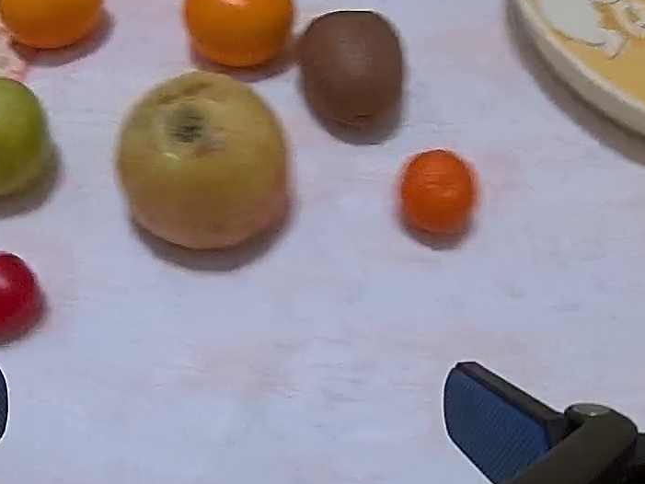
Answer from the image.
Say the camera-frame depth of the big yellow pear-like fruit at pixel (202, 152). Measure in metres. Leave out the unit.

0.253

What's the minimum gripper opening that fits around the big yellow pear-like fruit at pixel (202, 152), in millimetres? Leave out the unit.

65

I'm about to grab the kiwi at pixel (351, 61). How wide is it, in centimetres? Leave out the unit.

4.9

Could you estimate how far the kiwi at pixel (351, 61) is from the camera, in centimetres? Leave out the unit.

30.9

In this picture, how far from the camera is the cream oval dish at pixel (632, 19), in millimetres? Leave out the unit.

375

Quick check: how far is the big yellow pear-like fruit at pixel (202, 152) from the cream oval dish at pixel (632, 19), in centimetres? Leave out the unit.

31.5

